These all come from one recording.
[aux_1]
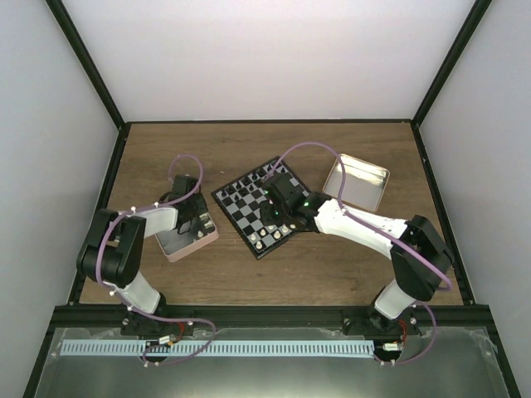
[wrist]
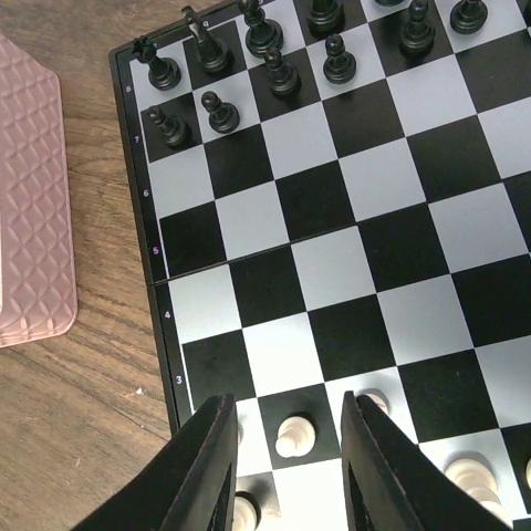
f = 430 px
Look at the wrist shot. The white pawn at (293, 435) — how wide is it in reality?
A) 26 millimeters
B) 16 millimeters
B

